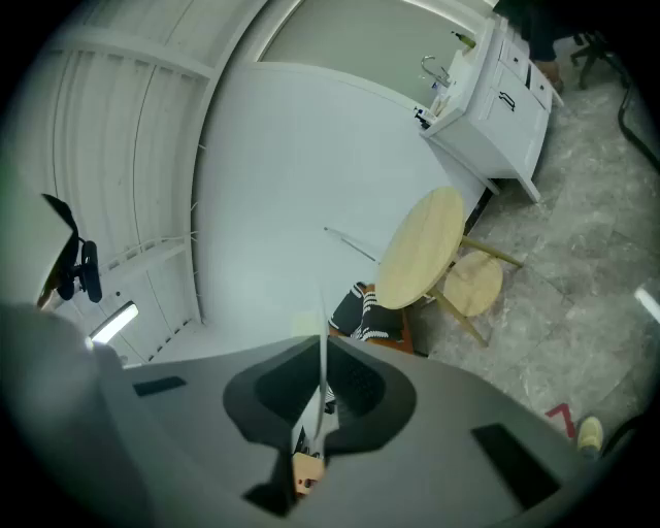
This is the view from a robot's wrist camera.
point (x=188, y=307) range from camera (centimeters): 229
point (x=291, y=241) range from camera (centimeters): 146
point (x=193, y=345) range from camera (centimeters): 226
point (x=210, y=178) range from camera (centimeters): 133
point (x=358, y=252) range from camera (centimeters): 137
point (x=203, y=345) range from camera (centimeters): 235
